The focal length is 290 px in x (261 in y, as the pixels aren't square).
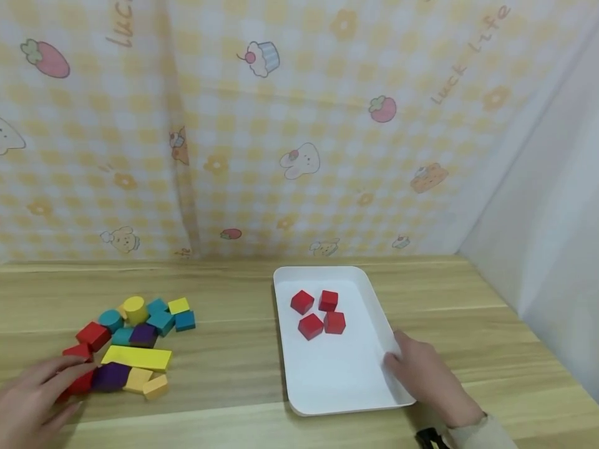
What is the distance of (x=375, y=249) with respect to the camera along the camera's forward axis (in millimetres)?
682

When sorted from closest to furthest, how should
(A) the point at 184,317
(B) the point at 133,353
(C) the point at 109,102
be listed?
1. (C) the point at 109,102
2. (B) the point at 133,353
3. (A) the point at 184,317

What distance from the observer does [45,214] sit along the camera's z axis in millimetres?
462

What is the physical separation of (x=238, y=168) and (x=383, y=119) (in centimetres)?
23.8

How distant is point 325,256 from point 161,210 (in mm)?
357

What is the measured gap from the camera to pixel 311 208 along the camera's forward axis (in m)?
0.55

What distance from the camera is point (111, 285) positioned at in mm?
505

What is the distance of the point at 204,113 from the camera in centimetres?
36.5

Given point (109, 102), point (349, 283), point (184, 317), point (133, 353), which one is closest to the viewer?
point (109, 102)

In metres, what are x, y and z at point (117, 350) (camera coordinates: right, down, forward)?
(-0.264, 0.202, 0.407)

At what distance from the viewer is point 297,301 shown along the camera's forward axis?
20.72 inches

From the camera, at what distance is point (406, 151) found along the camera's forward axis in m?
0.51

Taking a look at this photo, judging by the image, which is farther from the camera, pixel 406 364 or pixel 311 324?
pixel 311 324

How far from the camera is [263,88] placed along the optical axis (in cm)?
37.1

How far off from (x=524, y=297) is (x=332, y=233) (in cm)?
40.0

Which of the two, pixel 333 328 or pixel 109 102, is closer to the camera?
pixel 109 102

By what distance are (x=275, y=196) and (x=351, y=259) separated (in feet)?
0.94

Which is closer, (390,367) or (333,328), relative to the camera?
(390,367)

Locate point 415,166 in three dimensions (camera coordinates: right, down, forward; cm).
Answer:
(20.8, -11.7, 54.0)

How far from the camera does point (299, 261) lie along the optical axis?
64.7cm

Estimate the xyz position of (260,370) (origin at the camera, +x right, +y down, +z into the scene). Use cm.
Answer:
(-5.9, 24.4, 43.4)

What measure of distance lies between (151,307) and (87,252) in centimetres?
19.9

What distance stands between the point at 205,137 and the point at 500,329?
644 mm
